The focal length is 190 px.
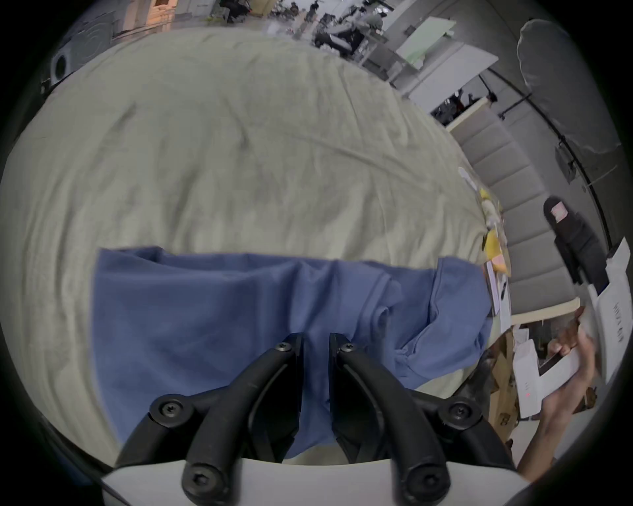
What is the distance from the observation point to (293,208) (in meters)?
0.150

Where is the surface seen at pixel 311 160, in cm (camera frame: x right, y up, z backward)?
(-0.5, 9.3, -17.3)

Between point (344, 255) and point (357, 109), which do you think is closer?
point (344, 255)

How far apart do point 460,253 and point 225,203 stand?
0.369 metres

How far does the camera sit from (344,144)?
208mm

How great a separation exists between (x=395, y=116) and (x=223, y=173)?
1.486ft

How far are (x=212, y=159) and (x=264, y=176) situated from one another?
1.88 inches

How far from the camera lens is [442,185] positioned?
0.335 metres

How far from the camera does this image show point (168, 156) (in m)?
0.108

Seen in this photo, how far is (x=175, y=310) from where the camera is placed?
8.7cm

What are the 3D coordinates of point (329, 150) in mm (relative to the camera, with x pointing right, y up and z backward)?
(14, 117, -191)

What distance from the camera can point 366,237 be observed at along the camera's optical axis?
180 mm

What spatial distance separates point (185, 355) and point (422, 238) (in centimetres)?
27.3

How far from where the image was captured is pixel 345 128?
0.734ft

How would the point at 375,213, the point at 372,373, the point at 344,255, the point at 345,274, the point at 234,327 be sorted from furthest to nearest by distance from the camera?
the point at 375,213 > the point at 344,255 > the point at 345,274 > the point at 234,327 > the point at 372,373

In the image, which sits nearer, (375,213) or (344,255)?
(344,255)

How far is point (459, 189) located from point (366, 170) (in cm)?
39.3

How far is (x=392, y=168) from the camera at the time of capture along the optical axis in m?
0.243

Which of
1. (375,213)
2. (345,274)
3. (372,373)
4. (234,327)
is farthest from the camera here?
(375,213)

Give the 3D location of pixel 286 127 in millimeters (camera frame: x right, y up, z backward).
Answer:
(-33, 139, -174)

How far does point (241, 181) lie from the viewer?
5.29 inches

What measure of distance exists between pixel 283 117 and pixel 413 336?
0.278m

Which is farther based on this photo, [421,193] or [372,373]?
[421,193]
